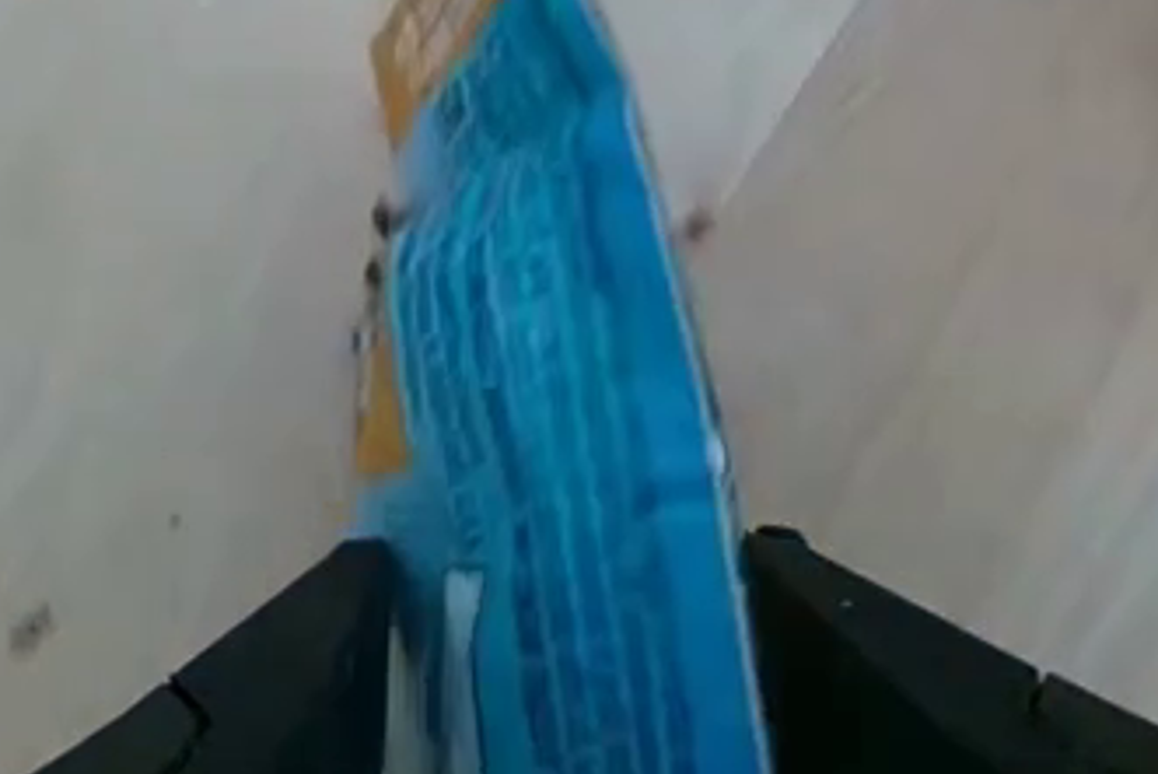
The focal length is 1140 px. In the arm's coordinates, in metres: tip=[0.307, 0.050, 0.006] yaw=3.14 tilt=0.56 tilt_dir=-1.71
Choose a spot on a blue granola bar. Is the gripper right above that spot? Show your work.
Blue granola bar: at (547, 436)
Where the gripper would land: (554, 567)
Gap right in the picture ~ -0.004 m
Gap up in the picture ~ 0.010 m
Picture right, in the arm's axes = (cos(yaw), sin(yaw)) = (cos(3.14), sin(3.14)) = (-1.000, 0.002)
Picture up, in the arm's axes = (-sin(yaw), cos(yaw)) = (-0.002, -1.000)
Move = gap right * picture right + gap up * picture up = -0.004 * (-1.000, 0.002) + 0.010 * (-0.002, -1.000) = (0.004, -0.010) m
Goal = tip + move = (0.307, 0.050) + (0.004, -0.010) = (0.311, 0.040) m
Distance to move = sqrt(0.004**2 + (-0.010)**2) = 0.011 m
Lined up (within 0.02 m)? 0.011 < 0.02, so yes
